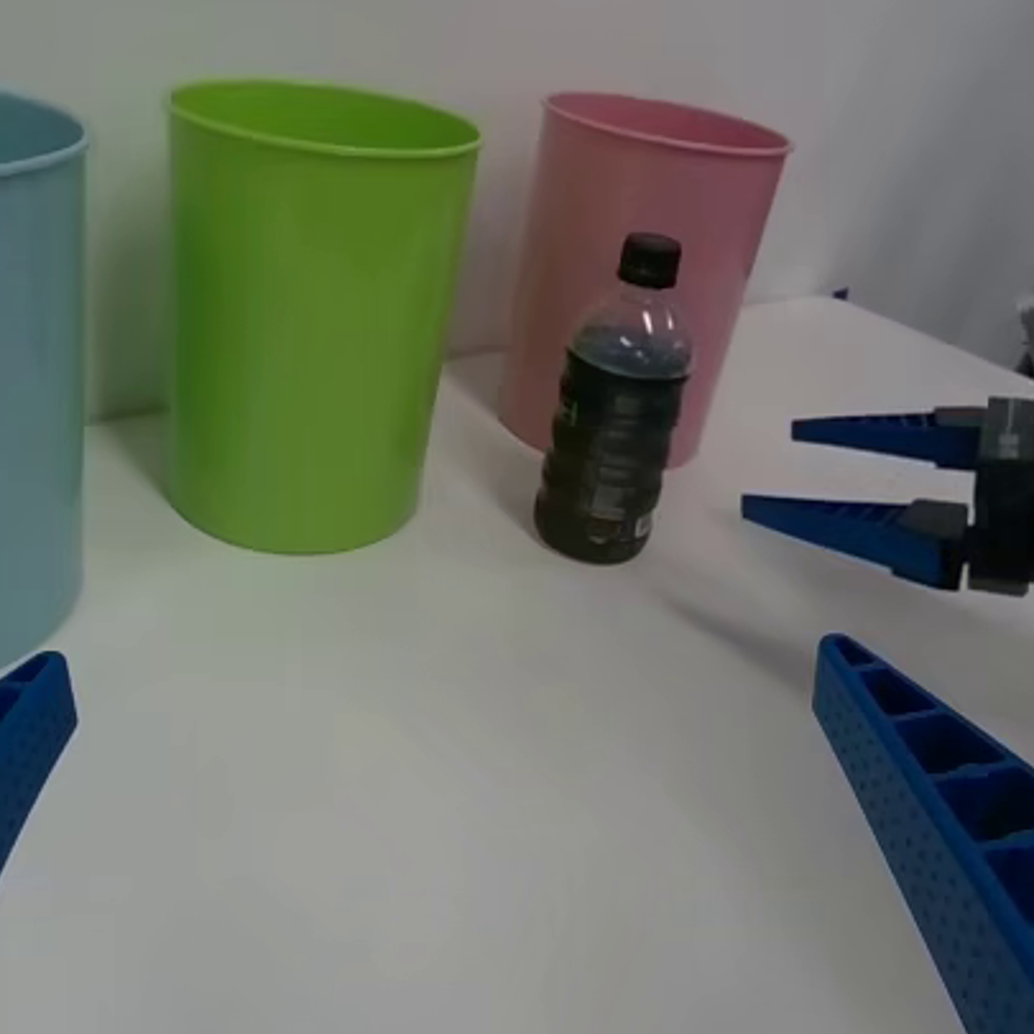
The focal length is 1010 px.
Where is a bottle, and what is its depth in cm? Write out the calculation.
Location: (614, 402)
Edges: (561, 384), (680, 413)
Size in pixels = √((680 − 561)² + (413 − 384)²) = 122 px
Physical size ≈ 6.1 cm
Distance from the camera = focal length × physical size ÷ size in pixels = 1010 × 6.1 ÷ 122 = 50.5 cm
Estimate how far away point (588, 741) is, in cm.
41.9
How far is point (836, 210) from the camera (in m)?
1.017
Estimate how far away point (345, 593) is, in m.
0.487
